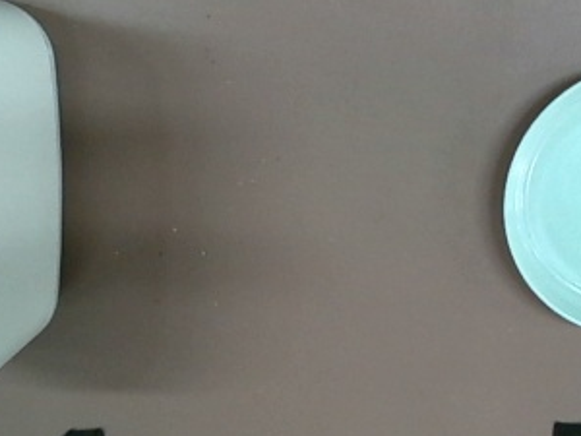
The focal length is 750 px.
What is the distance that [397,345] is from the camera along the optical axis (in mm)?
573

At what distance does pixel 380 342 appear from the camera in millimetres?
573

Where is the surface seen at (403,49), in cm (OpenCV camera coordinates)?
(8.0, -11.9, 51.8)

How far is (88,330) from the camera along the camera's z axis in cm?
59.5

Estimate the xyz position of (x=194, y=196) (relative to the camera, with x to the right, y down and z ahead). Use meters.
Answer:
(-0.068, -0.017, 0.560)

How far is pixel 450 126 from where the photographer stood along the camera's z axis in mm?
528

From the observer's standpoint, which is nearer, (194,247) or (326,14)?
(326,14)

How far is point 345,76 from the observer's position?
0.527 m

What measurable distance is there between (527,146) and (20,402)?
0.429m

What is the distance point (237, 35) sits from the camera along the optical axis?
528 millimetres

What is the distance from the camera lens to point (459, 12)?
1.664ft

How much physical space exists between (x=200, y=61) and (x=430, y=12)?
0.545 ft

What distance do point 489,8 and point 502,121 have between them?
0.080 metres

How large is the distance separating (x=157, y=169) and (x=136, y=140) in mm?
26

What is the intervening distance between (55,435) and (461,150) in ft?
1.254

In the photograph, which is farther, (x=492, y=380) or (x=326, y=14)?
(x=492, y=380)

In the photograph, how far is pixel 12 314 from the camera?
1.614 ft

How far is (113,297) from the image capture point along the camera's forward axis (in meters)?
0.586

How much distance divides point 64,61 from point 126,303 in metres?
0.183

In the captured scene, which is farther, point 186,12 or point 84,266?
point 84,266

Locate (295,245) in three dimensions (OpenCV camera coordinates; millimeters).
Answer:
(5, 19, 561)
